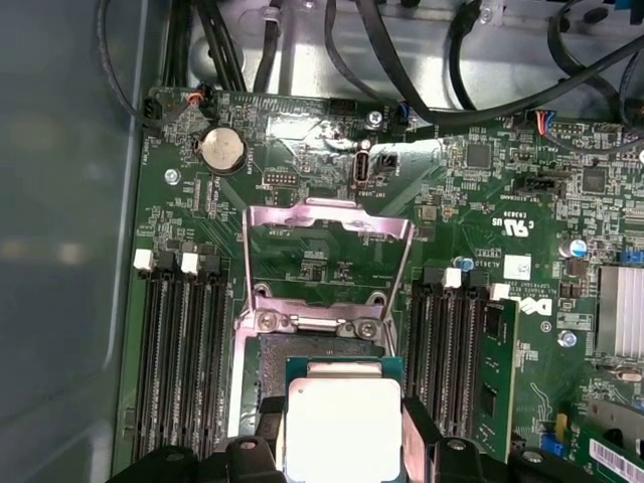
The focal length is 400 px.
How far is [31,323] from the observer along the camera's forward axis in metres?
0.127

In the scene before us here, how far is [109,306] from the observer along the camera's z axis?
17.6 centimetres

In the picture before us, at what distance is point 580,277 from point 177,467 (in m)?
0.191

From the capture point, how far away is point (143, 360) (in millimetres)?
184

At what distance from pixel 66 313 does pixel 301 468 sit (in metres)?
0.104

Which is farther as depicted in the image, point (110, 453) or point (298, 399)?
point (110, 453)

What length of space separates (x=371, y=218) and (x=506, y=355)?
0.083 meters

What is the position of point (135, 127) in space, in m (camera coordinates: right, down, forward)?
(-0.086, -0.055, 0.185)

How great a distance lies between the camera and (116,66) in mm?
167

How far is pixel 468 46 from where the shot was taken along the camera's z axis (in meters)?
0.208

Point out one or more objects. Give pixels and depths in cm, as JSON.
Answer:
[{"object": "cpu", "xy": [341, 427], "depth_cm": 14.7}]

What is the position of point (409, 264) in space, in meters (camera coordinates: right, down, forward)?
(0.042, 0.009, 0.191)

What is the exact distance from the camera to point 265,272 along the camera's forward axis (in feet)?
0.622

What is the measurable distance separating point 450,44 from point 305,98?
3.31 inches

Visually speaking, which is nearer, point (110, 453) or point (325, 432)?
point (325, 432)

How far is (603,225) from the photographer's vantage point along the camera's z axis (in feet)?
0.634

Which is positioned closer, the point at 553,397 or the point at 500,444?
the point at 500,444

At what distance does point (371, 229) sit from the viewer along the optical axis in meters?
0.191
